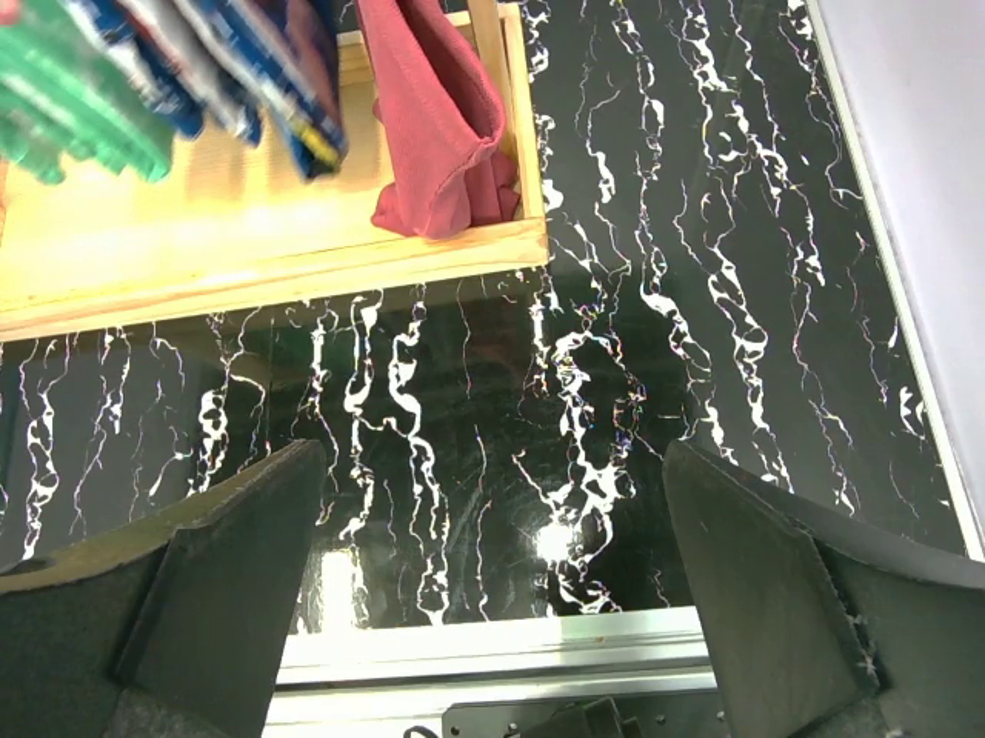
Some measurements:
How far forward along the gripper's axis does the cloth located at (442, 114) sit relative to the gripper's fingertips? 7.6 in.
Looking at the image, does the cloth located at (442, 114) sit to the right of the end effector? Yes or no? No.
